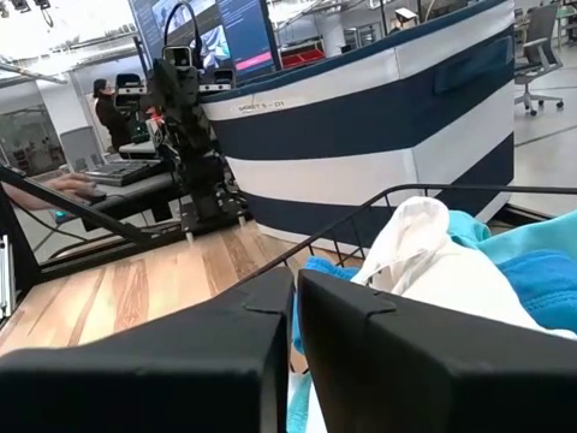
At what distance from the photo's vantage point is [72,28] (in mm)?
4332

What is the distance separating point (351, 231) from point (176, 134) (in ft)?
1.21

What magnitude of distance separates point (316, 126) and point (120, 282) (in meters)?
0.43

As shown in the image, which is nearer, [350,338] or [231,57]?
[350,338]

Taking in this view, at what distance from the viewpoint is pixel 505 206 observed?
0.55 m

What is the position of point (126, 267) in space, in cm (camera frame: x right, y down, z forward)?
(-29.6, 9.3, 68.9)

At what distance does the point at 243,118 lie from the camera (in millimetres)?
512

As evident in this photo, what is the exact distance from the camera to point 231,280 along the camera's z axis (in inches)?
21.97

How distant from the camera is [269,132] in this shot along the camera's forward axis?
1.621 feet

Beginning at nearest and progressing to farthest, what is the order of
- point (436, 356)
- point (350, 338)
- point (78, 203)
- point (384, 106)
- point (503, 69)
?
point (436, 356), point (350, 338), point (384, 106), point (503, 69), point (78, 203)

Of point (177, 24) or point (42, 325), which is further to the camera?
point (177, 24)

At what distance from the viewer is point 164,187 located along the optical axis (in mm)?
1025

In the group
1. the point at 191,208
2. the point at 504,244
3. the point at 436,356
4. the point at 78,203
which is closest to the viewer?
the point at 436,356

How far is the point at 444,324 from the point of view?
0.06 meters

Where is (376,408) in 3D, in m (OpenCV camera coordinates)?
(0.014, 0.031, 0.064)

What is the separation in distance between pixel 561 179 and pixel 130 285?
10.244 ft

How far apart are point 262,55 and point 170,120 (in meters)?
0.49

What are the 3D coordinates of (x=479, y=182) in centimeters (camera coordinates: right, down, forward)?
(23.9, -4.3, 50.8)

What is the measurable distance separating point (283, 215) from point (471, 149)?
265 mm

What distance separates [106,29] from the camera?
445.5 cm

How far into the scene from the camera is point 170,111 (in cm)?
58.8

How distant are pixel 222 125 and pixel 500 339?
0.54 m

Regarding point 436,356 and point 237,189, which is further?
point 237,189
